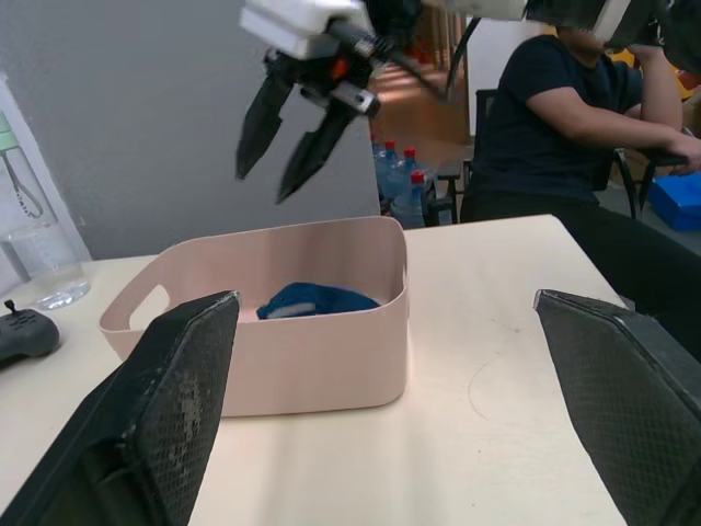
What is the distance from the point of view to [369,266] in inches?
17.34

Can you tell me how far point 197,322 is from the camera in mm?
76

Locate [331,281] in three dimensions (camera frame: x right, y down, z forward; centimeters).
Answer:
(-1.9, 2.4, 45.3)

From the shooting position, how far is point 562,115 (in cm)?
110.1

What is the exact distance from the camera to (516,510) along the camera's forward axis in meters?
0.242

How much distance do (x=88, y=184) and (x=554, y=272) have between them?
747mm

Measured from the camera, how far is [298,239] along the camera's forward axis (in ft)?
1.433

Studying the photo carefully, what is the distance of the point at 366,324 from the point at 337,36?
170mm

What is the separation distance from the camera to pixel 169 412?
0.063 meters

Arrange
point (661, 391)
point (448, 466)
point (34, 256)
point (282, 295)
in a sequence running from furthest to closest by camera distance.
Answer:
point (34, 256) > point (282, 295) > point (448, 466) > point (661, 391)

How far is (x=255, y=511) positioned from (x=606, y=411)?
0.260 m

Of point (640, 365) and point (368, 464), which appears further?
point (368, 464)

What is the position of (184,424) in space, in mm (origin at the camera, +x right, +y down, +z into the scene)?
(-26, 26, 68)

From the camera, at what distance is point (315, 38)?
0.696 ft

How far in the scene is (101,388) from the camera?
0.062m

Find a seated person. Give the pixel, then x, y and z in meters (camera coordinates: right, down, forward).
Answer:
(592, 133), at (0.612, -0.313, 1.093)

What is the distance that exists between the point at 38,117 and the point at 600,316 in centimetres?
86.4

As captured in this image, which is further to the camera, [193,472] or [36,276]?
[36,276]
